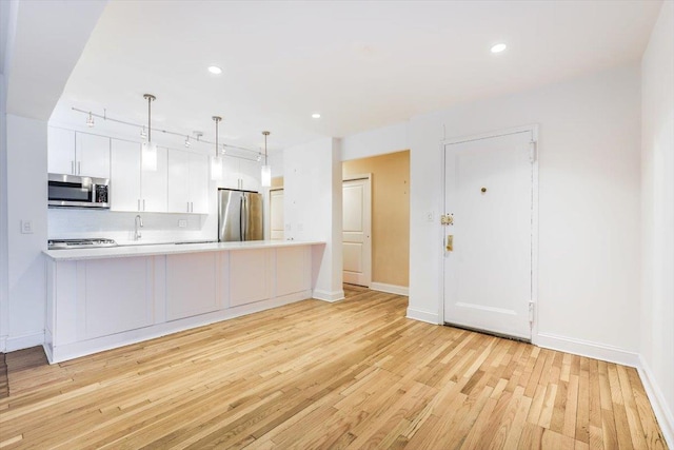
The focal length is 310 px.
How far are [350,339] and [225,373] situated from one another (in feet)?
3.91

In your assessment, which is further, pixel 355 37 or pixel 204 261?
pixel 204 261

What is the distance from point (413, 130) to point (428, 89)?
0.78m

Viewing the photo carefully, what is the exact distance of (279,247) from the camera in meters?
4.14

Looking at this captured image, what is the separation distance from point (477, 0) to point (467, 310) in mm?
2745

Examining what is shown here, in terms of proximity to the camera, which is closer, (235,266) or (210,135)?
(235,266)

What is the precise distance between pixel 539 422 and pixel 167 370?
2.54 m

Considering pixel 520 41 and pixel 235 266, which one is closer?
pixel 520 41

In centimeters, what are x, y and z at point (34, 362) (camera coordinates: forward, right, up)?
(258, -249, -113)

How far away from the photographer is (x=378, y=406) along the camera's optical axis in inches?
76.3

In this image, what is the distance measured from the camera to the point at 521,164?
298 cm

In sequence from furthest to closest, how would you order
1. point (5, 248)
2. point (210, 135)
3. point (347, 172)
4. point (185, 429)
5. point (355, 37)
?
point (347, 172), point (210, 135), point (5, 248), point (355, 37), point (185, 429)

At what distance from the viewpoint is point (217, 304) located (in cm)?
362

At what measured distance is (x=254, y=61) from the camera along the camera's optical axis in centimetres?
249

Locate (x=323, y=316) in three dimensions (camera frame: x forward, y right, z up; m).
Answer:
(3.82, -0.16, -1.12)

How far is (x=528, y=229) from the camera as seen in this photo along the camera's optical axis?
2957mm

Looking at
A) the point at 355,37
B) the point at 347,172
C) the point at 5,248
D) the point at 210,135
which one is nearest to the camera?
the point at 355,37

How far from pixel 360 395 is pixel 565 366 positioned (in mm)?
1726

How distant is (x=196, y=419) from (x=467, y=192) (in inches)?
120

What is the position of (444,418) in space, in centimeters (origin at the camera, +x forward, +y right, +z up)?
(182, 63, -113)

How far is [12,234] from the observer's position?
290 centimetres

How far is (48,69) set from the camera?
6.73ft

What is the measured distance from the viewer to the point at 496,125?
124 inches
